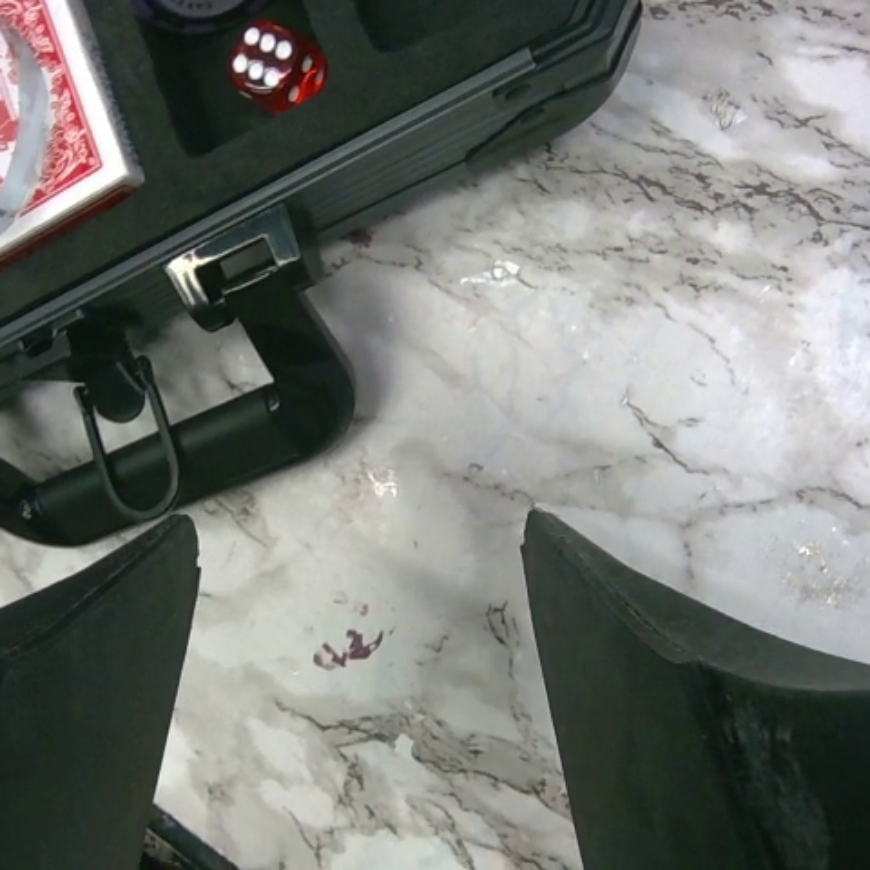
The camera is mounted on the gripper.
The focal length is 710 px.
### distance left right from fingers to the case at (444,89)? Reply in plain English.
For the case at (444,89): 1.9 cm to the right.

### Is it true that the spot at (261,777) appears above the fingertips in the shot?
No.

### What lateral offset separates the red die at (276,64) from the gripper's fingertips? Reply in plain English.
Roughly 2.1 cm to the left.

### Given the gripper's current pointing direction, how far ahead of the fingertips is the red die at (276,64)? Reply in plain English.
Close to 9.8 cm.

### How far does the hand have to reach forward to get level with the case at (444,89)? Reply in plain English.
The case at (444,89): 7.6 cm.

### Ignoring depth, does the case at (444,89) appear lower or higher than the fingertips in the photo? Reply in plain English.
In the photo, the case at (444,89) appears higher than the fingertips.

